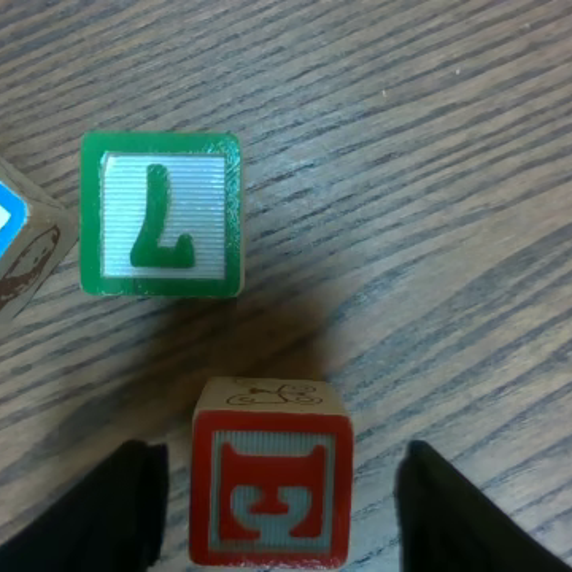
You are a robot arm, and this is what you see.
Taking error as where the robot ended minus where it should be, in image x increasing rightward: if it should be at the bug-picture cube seen at (270, 426) but ended at the green-lettered cube seen at (161, 245), is the error negative or positive?
1) positive
2) negative
2

Does hugging the right side of the frame give more or less clearance from the green-lettered cube seen at (161, 245) than hugging the left side?
1) more
2) less
1

If the photo is rotated 90 degrees clockwise, which ends up farther left: the green-lettered cube seen at (161, 245) or the bug-picture cube seen at (270, 426)?
1) the bug-picture cube
2) the green-lettered cube
1

